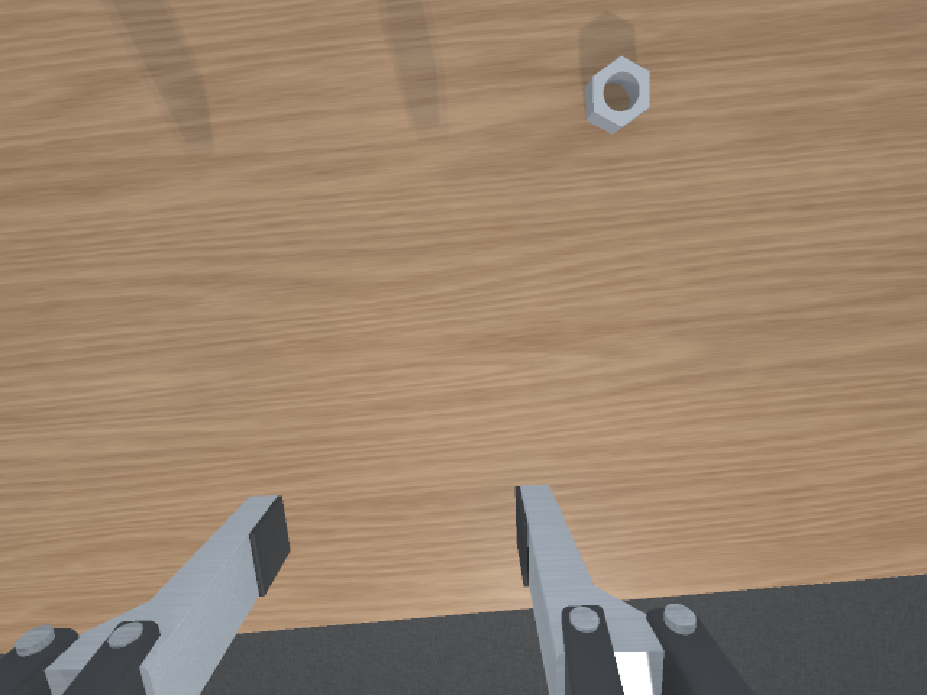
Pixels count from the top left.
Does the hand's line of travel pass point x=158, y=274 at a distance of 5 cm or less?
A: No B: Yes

A

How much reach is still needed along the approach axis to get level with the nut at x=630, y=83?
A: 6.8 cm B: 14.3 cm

A

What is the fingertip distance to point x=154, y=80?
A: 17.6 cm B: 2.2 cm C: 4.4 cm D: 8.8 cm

A

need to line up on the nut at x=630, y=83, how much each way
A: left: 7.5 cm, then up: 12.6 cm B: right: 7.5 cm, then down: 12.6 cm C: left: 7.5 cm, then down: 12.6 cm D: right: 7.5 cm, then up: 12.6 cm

D

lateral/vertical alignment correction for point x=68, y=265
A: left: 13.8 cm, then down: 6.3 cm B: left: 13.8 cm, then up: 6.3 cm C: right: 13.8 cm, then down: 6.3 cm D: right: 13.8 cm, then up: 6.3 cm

B

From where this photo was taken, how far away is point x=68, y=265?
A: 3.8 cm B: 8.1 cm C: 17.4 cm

C

